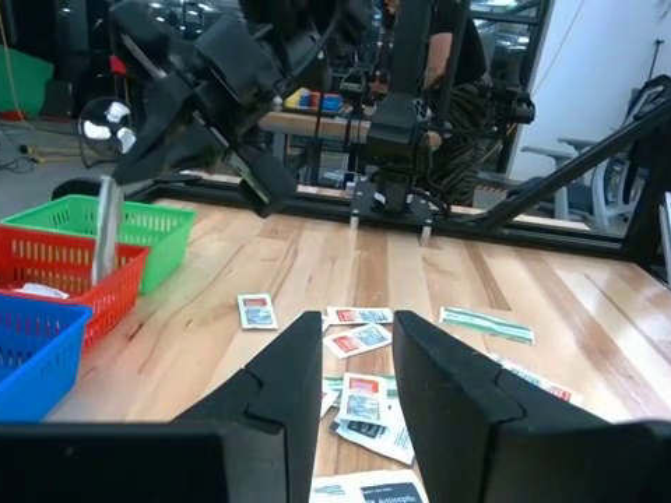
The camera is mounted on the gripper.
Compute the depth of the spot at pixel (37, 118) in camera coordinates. 446.0 centimeters.
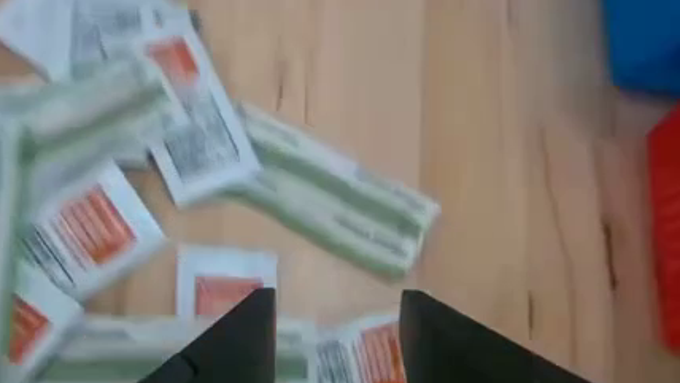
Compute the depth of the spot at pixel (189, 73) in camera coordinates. 18.0 centimeters.
